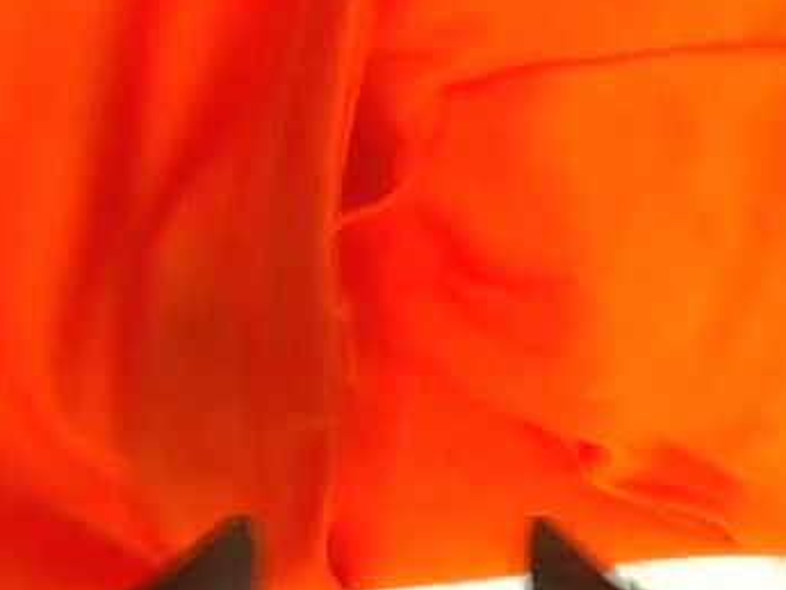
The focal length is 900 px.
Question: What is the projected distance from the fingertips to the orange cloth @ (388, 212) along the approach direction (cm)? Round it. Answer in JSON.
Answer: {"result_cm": 7}

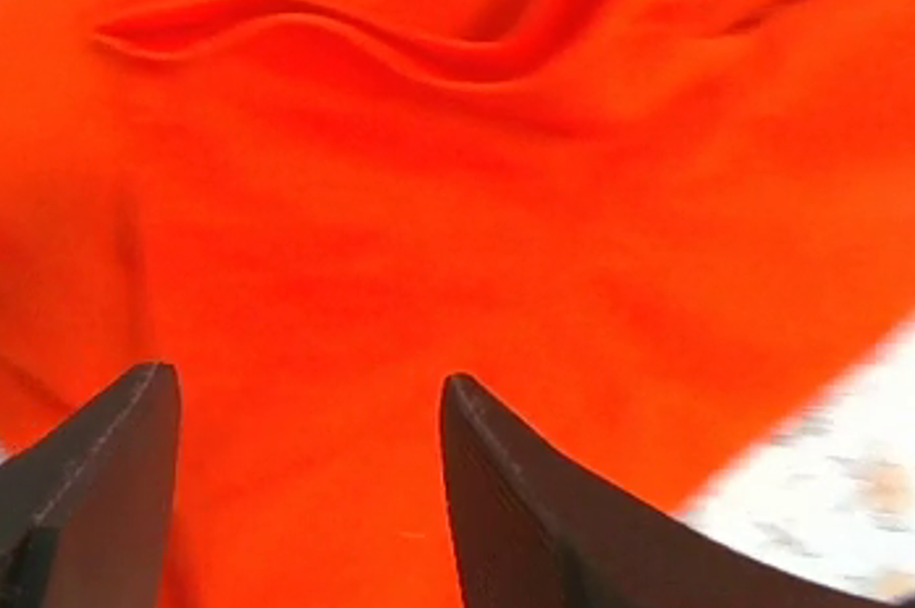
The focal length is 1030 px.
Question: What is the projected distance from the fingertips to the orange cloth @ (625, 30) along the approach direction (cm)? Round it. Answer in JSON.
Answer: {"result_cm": 11}

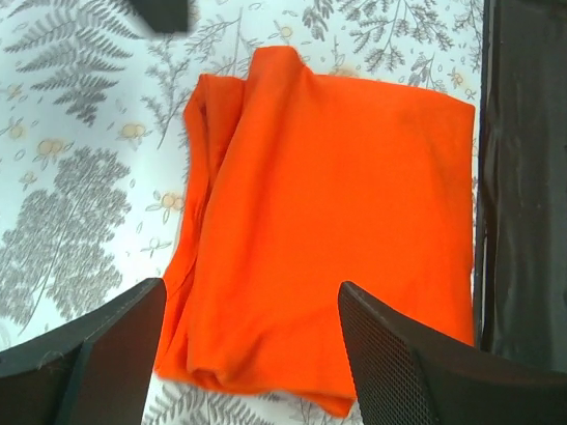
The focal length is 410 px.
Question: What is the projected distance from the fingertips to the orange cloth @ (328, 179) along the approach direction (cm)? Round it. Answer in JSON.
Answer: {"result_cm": 11}

